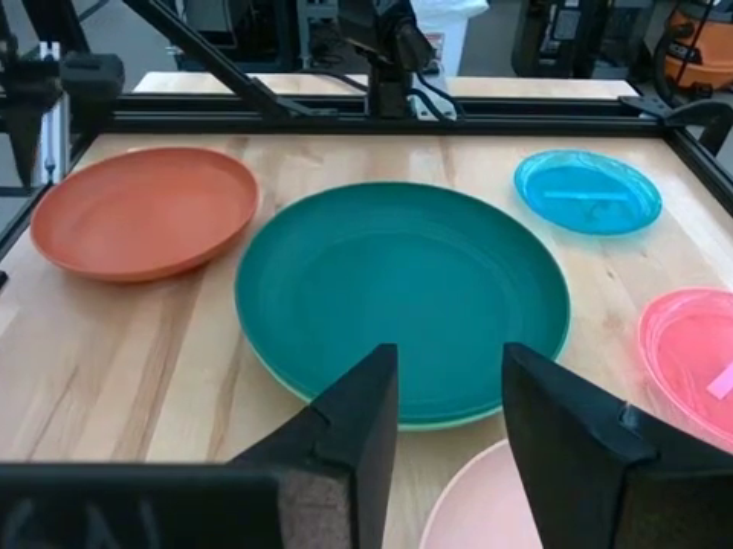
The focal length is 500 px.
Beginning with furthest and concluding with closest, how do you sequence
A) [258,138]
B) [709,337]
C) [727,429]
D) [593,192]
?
[258,138]
[593,192]
[709,337]
[727,429]

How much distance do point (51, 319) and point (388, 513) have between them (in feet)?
0.98

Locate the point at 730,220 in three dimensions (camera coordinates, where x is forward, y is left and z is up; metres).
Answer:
(0.487, -0.379, 0.057)

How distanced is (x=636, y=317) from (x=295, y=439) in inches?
15.92

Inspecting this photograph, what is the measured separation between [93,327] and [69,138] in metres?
0.30

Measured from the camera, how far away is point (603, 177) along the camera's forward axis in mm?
537

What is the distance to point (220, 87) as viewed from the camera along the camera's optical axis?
69.5 cm

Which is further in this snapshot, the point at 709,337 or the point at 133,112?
the point at 133,112

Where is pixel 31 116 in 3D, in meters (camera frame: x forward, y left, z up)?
(0.362, 0.235, 0.111)

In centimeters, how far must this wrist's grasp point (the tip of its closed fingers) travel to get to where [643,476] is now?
5.7

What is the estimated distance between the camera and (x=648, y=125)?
1.987ft

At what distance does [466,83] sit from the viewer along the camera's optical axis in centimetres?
71.9

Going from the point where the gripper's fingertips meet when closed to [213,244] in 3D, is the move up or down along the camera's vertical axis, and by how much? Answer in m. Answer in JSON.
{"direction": "up", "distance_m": 0.044}

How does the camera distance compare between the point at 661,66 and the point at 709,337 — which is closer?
the point at 709,337

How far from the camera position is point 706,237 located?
0.47 metres

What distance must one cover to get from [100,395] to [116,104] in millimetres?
428

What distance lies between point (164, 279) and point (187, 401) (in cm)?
12.7

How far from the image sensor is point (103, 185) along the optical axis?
50.7cm

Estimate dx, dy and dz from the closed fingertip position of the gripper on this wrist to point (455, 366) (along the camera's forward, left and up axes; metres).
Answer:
(0.235, -0.045, -0.045)

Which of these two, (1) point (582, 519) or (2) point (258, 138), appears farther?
(2) point (258, 138)

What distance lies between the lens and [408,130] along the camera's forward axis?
608 mm

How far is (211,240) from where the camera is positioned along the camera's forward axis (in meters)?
0.46

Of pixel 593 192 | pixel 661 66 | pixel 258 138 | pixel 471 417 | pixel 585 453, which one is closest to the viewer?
pixel 585 453

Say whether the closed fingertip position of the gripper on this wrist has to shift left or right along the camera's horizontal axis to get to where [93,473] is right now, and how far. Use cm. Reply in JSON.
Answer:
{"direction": "left", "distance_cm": 3.7}

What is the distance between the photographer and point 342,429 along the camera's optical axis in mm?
67

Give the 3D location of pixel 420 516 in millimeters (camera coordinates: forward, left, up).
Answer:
(286, -32, -142)

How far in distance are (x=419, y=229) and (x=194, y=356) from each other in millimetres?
217
